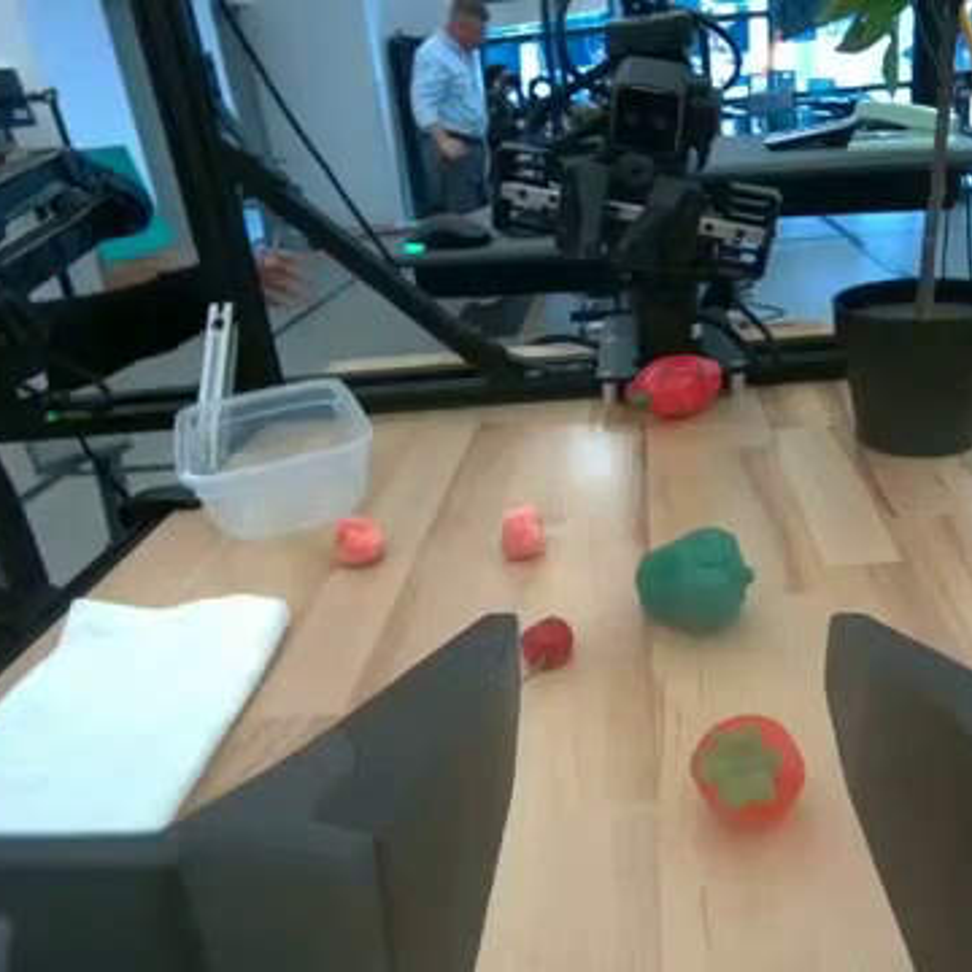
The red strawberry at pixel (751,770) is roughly four centimetres across.
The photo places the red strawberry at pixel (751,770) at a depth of thirty centimetres.
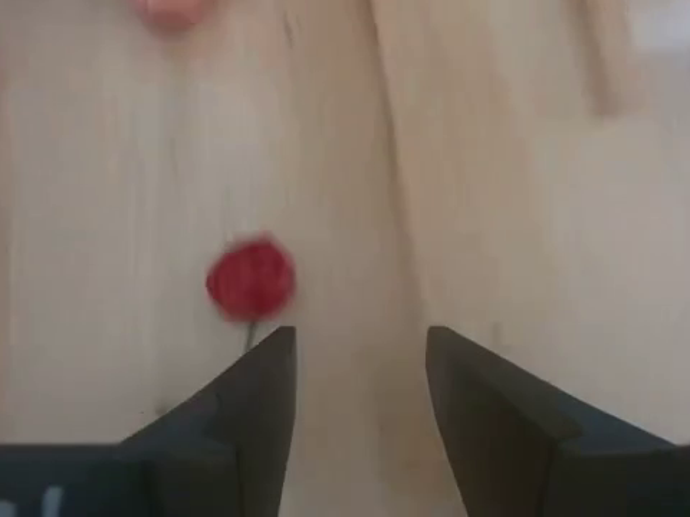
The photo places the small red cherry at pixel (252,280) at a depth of thirteen centimetres.
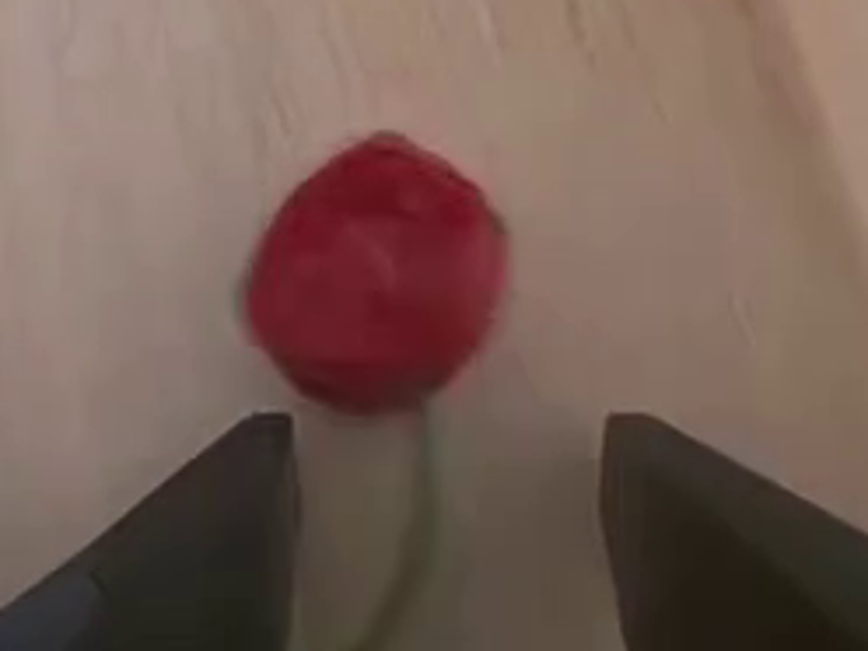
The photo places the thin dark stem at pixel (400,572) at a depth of eleven centimetres.
